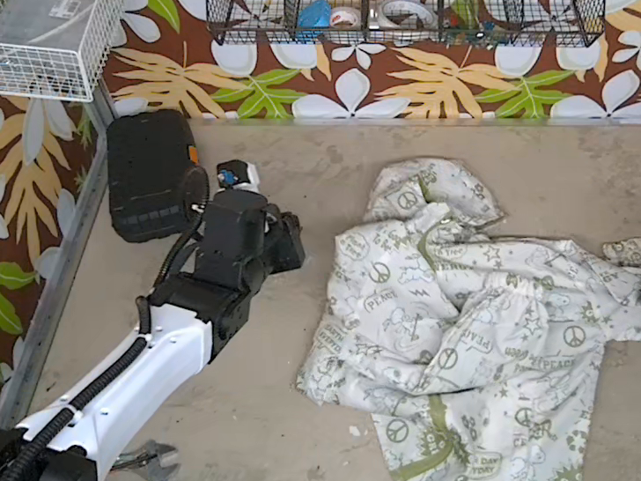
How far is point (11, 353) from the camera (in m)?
0.962
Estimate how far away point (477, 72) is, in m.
1.180
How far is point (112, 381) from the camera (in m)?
0.498
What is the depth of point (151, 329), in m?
0.559
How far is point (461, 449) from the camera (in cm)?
80.1
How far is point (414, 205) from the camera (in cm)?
96.2
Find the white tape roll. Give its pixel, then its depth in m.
(426, 15), 0.992 m
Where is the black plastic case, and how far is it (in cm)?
(154, 181), 106.5 cm
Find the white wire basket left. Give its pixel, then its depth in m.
(34, 5), 0.877 m
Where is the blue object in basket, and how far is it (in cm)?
(315, 13), 94.5 cm
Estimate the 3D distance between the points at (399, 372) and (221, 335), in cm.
30.7
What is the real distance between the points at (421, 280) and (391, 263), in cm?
4.8
